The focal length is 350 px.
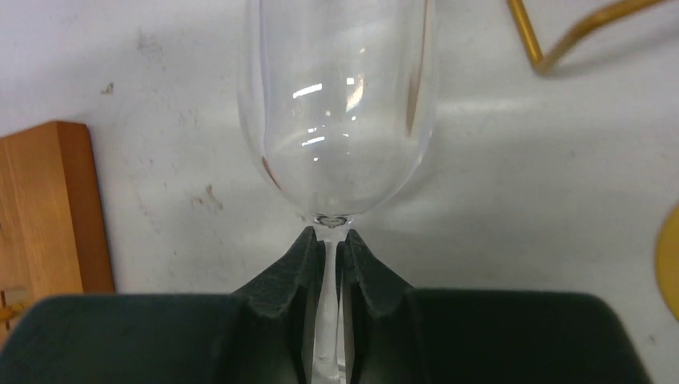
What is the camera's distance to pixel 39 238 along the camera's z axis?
201 millimetres

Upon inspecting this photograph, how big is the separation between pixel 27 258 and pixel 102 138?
0.084m

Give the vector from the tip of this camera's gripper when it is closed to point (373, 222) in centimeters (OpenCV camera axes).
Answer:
(2.0, -0.4, 1.0)

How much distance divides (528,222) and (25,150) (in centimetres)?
27.0

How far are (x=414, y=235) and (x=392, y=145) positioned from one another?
0.041 meters

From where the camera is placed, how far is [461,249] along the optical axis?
147 mm

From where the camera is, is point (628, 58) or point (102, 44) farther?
point (102, 44)

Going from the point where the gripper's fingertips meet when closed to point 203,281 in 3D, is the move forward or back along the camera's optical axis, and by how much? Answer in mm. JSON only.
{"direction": "forward", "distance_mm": 41}

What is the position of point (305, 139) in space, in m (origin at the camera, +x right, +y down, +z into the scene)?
(-0.013, -0.022, 0.148)

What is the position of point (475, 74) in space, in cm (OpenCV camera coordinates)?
(5.7, -4.8, 14.2)

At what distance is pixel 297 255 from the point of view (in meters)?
0.108

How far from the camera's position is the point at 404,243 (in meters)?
0.155

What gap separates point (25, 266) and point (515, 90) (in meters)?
0.281

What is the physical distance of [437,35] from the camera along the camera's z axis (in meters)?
0.146

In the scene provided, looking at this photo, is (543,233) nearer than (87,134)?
Yes

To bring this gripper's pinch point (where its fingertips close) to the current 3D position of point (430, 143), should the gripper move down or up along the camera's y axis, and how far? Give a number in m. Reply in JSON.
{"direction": "up", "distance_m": 0.039}

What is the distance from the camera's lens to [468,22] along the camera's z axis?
0.142m

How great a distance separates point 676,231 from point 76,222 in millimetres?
278

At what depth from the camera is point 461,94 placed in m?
0.144

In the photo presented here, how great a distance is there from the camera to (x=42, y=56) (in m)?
0.222

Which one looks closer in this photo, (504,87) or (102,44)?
(504,87)

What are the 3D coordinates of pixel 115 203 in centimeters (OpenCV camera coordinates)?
(-13.3, 0.7, 20.8)

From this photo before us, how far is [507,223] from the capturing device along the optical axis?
5.55 inches

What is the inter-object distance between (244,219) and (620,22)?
0.584 feet

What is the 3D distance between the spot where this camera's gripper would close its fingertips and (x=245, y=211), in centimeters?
5.4
